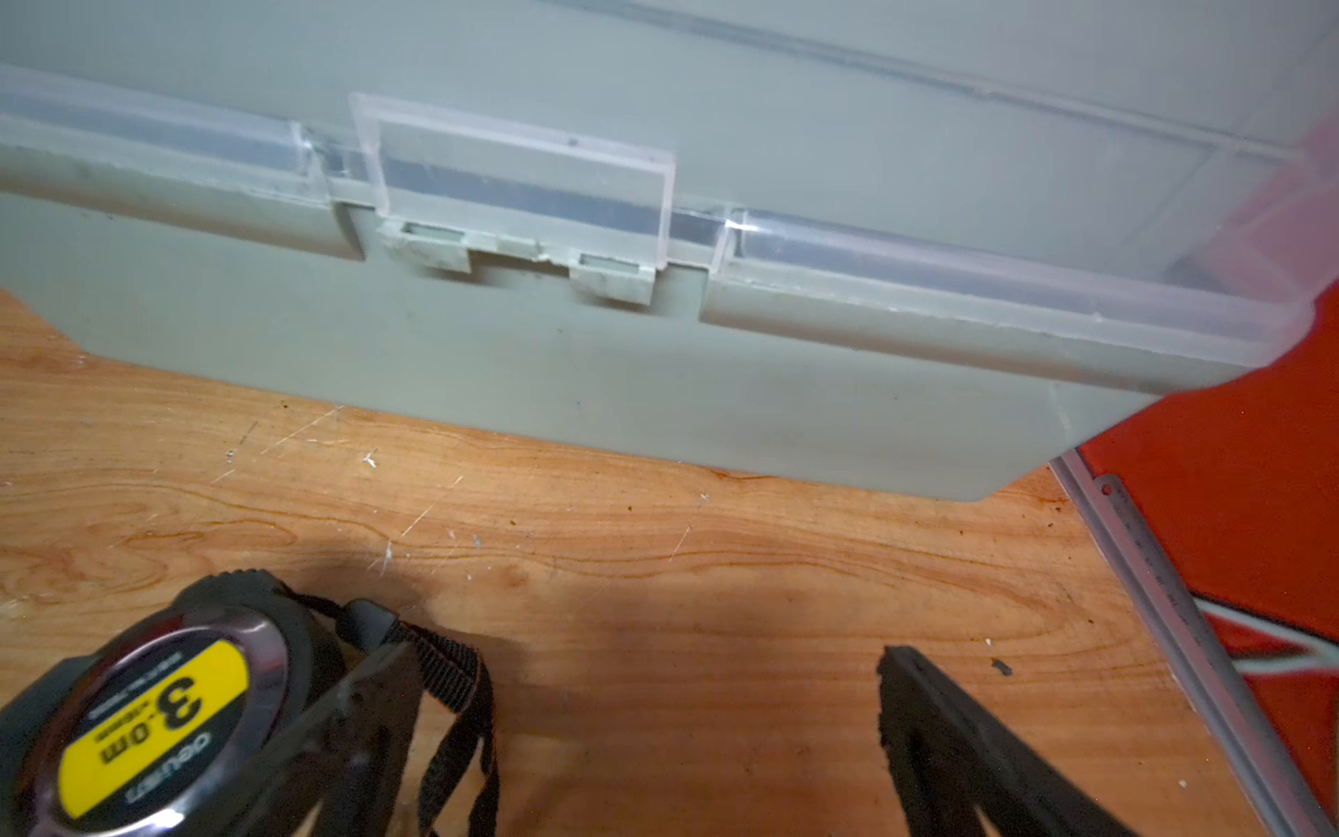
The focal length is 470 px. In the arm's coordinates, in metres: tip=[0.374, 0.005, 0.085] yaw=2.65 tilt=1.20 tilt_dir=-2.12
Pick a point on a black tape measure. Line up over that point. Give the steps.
Black tape measure: pixel (183, 730)
Where the gripper would land: (625, 741)
Gap right in the image ≈ -0.104 m
Gap up in the image ≈ -0.006 m, after correcting for the viewing angle (in raw pixels, the point is above the landing spot)
Image right, in the arm's axes = (cos(yaw), sin(yaw)) = (cos(2.65), sin(2.65)) = (-0.882, 0.472)
Image up, in the arm's axes = (-sin(yaw), cos(yaw)) = (-0.472, -0.882)
Move = gap right × image right + gap up × image up = -0.104 × (-0.882, 0.472) + (-0.006) × (-0.472, -0.882) = (0.095, -0.044) m
Goal = tip + move = (0.374, 0.005) + (0.095, -0.044) = (0.469, -0.039) m
Length of the move = √(0.095² + (-0.044)²) = 0.105 m
Already lined up (within 0.02 m)? 0.105 ≥ 0.02, so no
